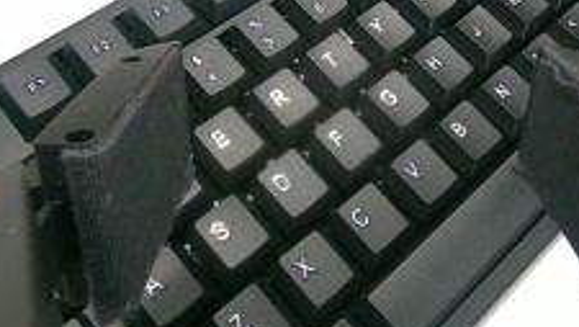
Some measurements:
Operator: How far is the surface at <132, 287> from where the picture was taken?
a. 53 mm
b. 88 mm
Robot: b
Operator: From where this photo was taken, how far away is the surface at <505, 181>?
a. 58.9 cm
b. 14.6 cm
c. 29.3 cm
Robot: b
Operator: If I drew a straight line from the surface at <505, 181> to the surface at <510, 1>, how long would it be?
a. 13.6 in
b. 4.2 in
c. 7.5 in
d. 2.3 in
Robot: d
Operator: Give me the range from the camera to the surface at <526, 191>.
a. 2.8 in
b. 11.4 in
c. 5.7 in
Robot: c
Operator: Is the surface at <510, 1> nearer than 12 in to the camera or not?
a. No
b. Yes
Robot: b
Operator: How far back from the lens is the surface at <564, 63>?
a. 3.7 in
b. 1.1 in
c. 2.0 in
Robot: a
